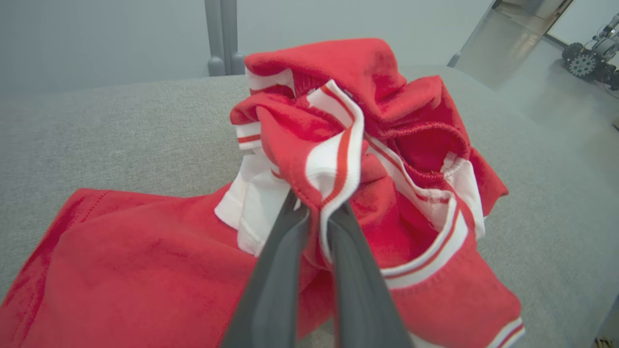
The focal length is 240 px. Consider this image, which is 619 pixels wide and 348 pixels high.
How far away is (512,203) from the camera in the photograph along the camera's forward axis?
0.285 meters

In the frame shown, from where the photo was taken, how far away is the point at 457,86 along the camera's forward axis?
1.541 feet

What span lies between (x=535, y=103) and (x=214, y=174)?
2.156 m

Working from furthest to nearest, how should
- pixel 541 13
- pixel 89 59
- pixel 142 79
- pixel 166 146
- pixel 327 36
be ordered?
pixel 541 13 > pixel 327 36 > pixel 142 79 > pixel 89 59 > pixel 166 146

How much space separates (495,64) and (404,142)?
7.764 feet

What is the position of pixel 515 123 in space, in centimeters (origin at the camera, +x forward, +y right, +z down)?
(43.0, 38.7, -8.1)

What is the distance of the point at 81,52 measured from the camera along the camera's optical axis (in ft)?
1.510

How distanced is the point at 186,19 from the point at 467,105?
0.603 m

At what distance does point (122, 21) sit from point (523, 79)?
248.6cm

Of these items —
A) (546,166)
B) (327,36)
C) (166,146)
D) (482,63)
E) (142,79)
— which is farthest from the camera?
(482,63)

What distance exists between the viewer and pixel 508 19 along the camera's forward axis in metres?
3.234

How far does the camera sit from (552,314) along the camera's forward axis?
216 millimetres

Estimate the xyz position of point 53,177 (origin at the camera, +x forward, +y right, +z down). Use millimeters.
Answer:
(186, -214, 9)

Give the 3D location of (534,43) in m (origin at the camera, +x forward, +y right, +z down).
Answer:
(2.665, 2.684, -1.469)

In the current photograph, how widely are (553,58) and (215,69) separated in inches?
140.84

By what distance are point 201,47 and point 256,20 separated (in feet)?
0.494

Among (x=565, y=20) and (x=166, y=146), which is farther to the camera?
(x=565, y=20)

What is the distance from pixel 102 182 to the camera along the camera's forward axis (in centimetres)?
19.3

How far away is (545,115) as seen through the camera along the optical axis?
145.5 cm

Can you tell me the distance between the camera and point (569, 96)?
5.841 ft

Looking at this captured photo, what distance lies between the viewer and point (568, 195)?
1.077 ft

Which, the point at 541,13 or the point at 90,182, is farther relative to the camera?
the point at 541,13

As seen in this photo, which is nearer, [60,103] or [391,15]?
[60,103]
